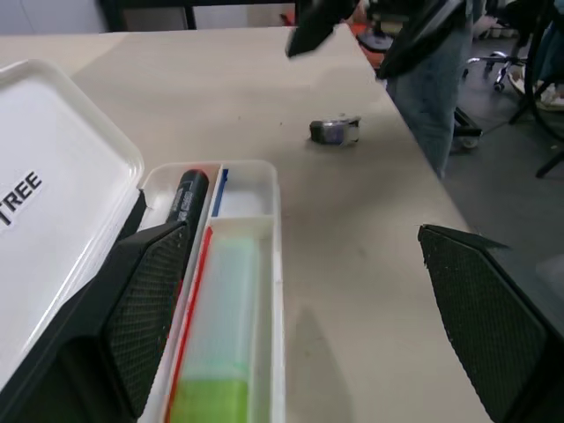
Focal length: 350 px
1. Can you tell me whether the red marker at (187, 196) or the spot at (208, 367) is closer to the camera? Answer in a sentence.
The nearer one is the spot at (208, 367).
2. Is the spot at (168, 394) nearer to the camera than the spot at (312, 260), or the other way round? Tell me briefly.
the spot at (168, 394)
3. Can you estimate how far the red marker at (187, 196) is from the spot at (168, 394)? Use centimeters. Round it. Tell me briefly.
roughly 11 cm
